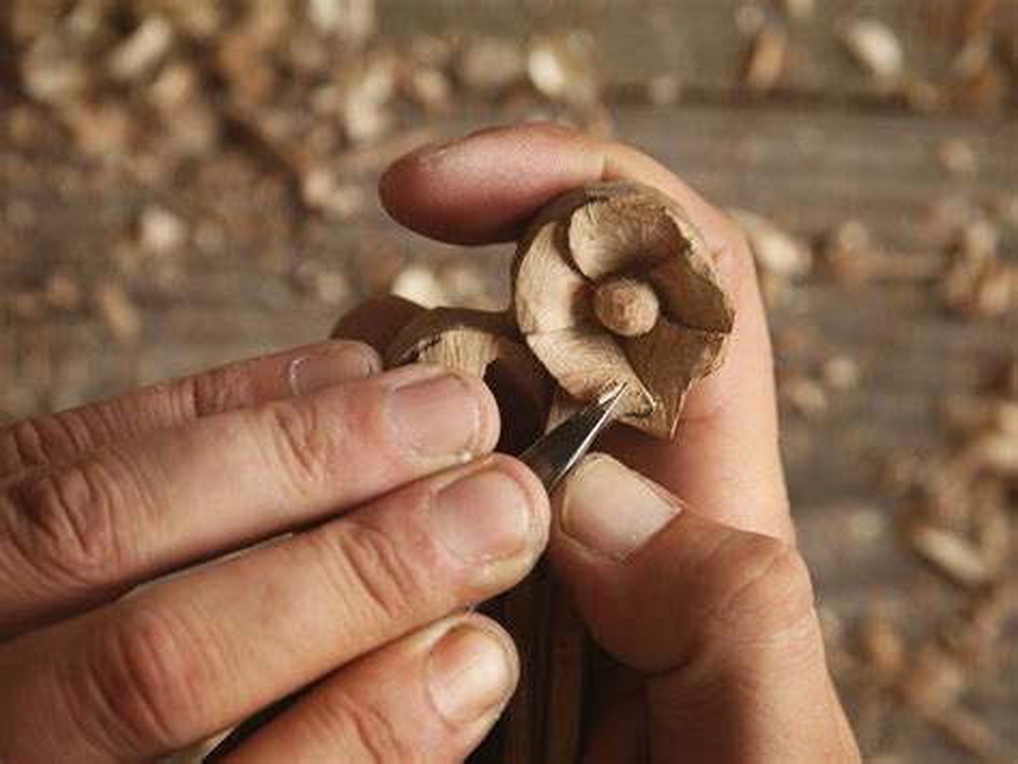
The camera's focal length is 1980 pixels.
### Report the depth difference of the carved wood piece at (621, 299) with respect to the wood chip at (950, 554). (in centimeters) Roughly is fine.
about -14 cm

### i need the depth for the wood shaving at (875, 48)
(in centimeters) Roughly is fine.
about 44 cm

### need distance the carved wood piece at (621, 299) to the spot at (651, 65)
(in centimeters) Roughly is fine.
about 18 cm

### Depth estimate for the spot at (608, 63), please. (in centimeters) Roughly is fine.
about 43 cm

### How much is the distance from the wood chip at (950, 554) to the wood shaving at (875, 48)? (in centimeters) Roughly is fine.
about 11 cm

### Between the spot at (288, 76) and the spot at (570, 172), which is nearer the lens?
the spot at (570, 172)

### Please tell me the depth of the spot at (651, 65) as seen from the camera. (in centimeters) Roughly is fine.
about 43 cm

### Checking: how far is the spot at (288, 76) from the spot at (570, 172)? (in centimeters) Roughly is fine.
about 15 cm

